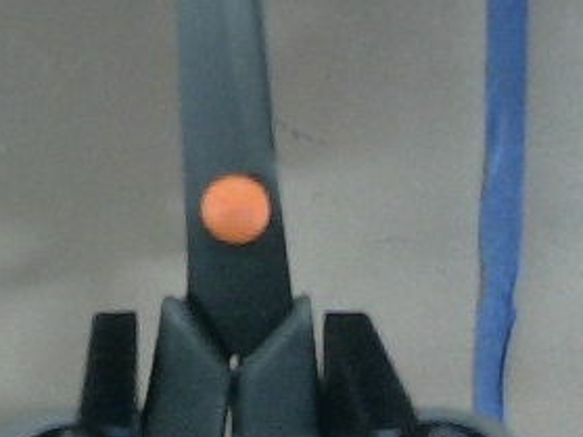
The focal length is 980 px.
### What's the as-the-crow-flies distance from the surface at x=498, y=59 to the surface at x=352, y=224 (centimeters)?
Approx. 5.4 centimeters.

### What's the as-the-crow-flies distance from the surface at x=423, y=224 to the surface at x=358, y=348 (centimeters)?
Approx. 11.1 centimeters.

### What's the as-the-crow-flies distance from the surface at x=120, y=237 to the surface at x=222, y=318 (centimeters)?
Approx. 10.5 centimeters.

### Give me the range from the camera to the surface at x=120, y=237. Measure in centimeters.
Approx. 24.6 centimeters.

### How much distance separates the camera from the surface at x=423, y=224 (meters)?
Approx. 0.254 meters.

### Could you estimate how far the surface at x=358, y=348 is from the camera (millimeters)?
Approx. 146 millimeters.

